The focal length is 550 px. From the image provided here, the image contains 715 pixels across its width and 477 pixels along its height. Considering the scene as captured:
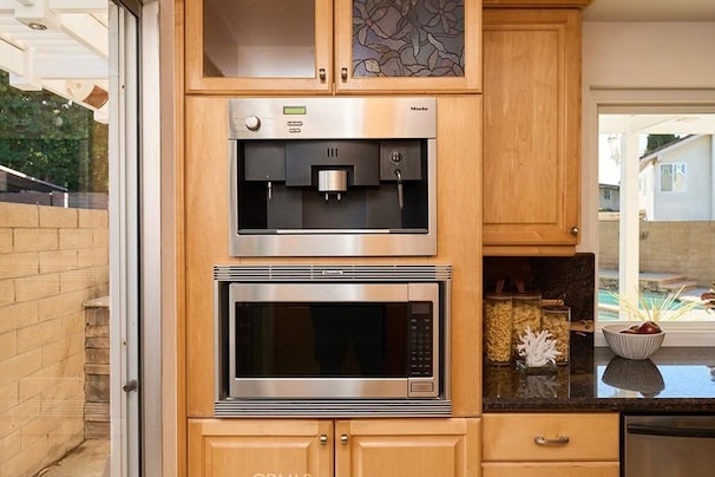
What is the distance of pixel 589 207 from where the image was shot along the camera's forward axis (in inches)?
94.1

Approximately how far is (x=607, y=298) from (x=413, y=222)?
1219 millimetres

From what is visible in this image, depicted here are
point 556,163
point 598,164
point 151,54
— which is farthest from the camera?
point 598,164

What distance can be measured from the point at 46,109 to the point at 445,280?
1.13 meters

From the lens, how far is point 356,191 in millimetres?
1807

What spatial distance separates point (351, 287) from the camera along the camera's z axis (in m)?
1.66

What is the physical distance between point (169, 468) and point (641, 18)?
245cm

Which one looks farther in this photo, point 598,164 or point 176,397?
point 598,164

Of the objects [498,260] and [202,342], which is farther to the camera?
[498,260]

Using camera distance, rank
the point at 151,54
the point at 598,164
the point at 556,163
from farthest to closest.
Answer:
the point at 598,164, the point at 556,163, the point at 151,54

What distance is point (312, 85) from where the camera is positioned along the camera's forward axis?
1675 millimetres

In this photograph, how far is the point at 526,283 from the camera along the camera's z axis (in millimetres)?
2328

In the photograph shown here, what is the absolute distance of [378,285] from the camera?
167 cm

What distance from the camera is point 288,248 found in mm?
1663

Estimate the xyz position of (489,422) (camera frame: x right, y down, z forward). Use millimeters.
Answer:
(406, 566, 1702)

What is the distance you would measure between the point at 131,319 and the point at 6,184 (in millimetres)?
706

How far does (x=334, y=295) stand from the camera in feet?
5.47

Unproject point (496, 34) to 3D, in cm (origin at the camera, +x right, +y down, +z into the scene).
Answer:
(50, -74, 200)

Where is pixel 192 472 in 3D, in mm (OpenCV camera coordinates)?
(-502, 714, 1672)

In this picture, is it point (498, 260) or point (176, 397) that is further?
point (498, 260)

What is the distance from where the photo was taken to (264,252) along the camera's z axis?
1.66m

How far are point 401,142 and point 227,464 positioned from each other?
3.69ft

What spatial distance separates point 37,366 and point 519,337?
5.18 ft
